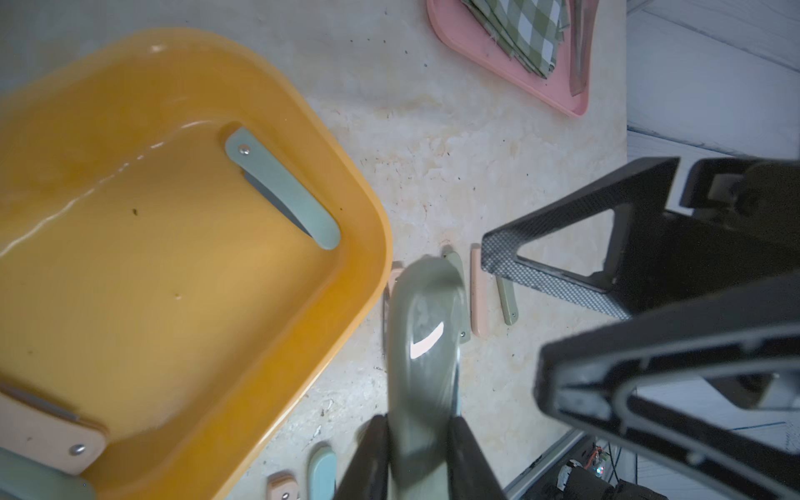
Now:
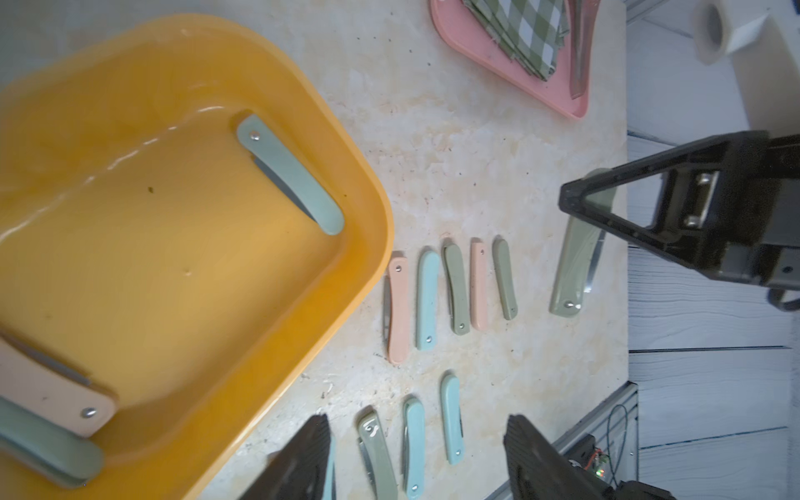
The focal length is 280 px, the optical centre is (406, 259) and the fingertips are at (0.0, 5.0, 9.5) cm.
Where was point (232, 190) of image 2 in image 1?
[222, 207]
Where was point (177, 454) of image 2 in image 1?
[172, 487]
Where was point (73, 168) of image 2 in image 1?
[51, 194]
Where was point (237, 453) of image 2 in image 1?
[239, 481]
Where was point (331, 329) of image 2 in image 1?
[330, 353]
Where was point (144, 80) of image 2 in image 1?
[121, 99]
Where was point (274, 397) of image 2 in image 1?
[276, 422]
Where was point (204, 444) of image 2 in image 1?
[202, 475]
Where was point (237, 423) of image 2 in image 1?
[238, 452]
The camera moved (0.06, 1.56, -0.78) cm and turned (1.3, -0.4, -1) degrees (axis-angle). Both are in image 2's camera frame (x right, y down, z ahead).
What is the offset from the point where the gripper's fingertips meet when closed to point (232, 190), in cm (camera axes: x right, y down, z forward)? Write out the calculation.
In image 1: (222, 207)
Lens distortion: small, but non-square pixels can throw off triangulation
Estimated depth ≈ 20.1 cm
Right of the camera ≈ -12.5 cm
Down from the camera ≈ -4.7 cm
Offset = (right, down, depth) − fingertips = (-12.5, -4.7, 20.1) − (0.0, 5.0, 9.5) = (-12.5, -9.7, 10.6) cm
Would the fingertips close on that exact spot? no
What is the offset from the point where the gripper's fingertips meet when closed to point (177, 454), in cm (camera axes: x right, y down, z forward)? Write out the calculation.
In image 1: (172, 487)
Lens distortion: small
Corrected for the turn = (172, 487) rotated by (-1.3, 0.4, 1) degrees = (167, 492)
Parallax in y = 492 − 454 = 38 px
Pixels from centre = 492 − 259 = 233 px
Depth = (focal length × move down − pixels from centre × move ahead) / parallax = (280 × 1.56 − 233 × (-0.78)) / 38 = (436.8 − (-181.74)) / 38 = 618.54 / 38 = 16.3 cm
Right of the camera ≈ -13.4 cm
Down from the camera ≈ 10.6 cm
Offset = (right, down, depth) − fingertips = (-13.4, 10.6, 16.3) − (0.0, 5.0, 9.5) = (-13.4, 5.6, 6.8) cm
Would the fingertips close on that exact spot? no
